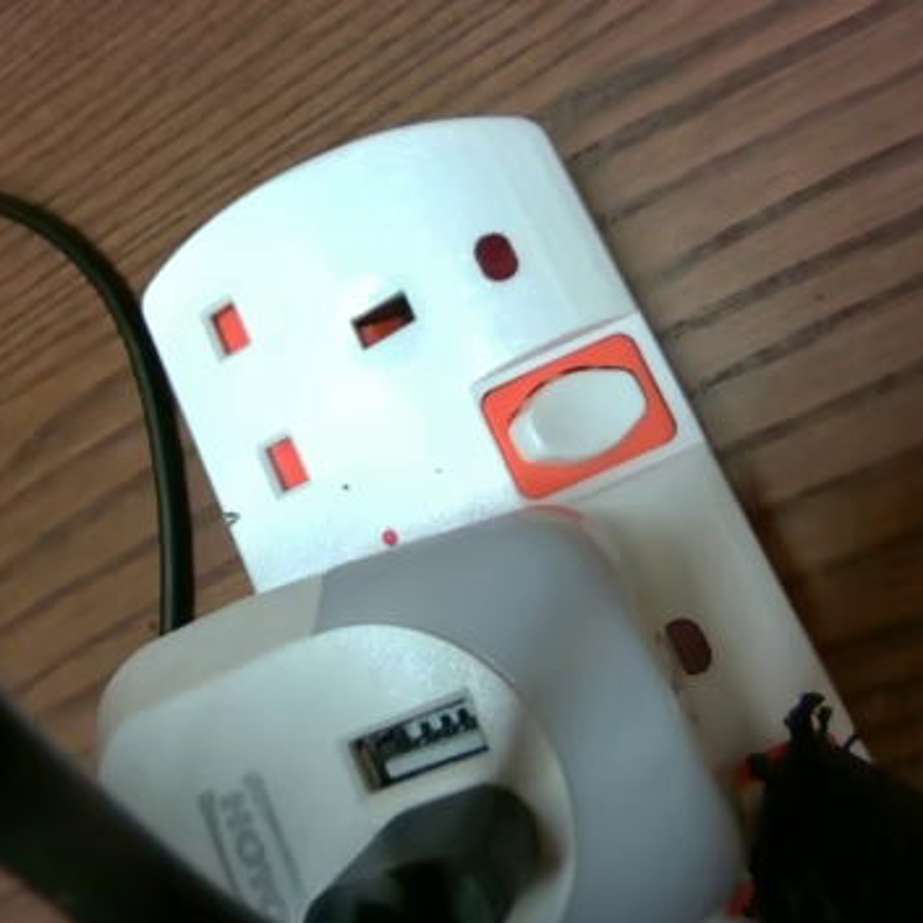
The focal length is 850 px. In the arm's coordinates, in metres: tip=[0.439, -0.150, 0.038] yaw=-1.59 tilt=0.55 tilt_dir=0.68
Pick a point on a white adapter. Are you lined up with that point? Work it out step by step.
White adapter: at (422, 683)
Where the gripper would land: (359, 777)
Offset right in the picture ≈ 0.011 m
Offset up in the picture ≈ 0.014 m
Picture right, in the arm's axes = (cos(yaw), sin(yaw)) = (cos(-1.59), sin(-1.59)) = (-0.019, -1.000)
Picture up, in the arm's axes = (-sin(yaw), cos(yaw)) = (1.000, -0.019)
Move = offset right × picture right + offset up × picture up = 0.011 × (-0.019, -1.000) + 0.014 × (1.000, -0.019) = (0.014, -0.011) m
Target = tip + move = (0.439, -0.150) + (0.014, -0.011) = (0.453, -0.161) m
Distance to move = √(0.014² + (-0.011)²) = 0.018 m
Lined up (within 0.02 m)? 0.018 < 0.02, so yes
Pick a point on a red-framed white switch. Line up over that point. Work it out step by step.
Red-framed white switch: at (581, 427)
Where the gripper would land: (359, 777)
Offset right in the picture ≈ 0.020 m
Offset up in the picture ≈ 0.039 m
Picture right, in the arm's axes = (cos(yaw), sin(yaw)) = (cos(-1.59), sin(-1.59)) = (-0.019, -1.000)
Picture up, in the arm's axes = (-sin(yaw), cos(yaw)) = (1.000, -0.019)
Move = offset right × picture right + offset up × picture up = 0.020 × (-0.019, -1.000) + 0.039 × (1.000, -0.019) = (0.039, -0.021) m
Target = tip + move = (0.439, -0.150) + (0.039, -0.021) = (0.478, -0.171) m
Distance to move = √(0.039² + (-0.021)²) = 0.044 m
Lined up to begin with (within 0.02 m)? 0.044 ≥ 0.02, so no
